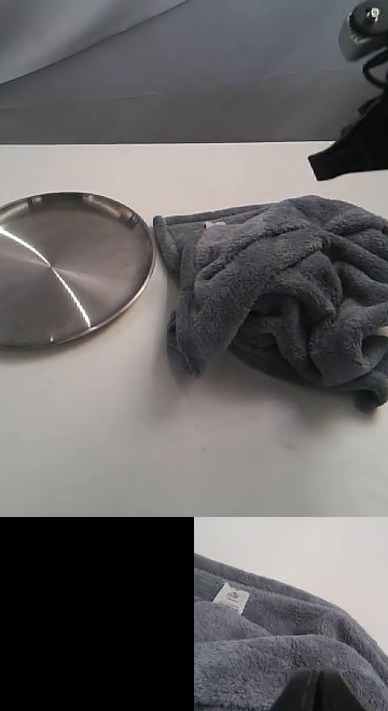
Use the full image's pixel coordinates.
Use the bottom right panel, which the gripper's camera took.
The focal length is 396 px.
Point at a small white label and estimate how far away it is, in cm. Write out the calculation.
Location: (230, 598)
Endpoints: (218, 591), (246, 604)
Size in pixels = √((246 − 218)² + (604 − 591)²) = 31 px
Actual size ≈ 2.8 cm
Distance from the camera = focal length × actual size / size in pixels = 396 × 2.8 / 31 = 35.8 cm
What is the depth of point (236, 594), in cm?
38.2
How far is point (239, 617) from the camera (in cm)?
33.6
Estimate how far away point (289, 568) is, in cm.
42.0
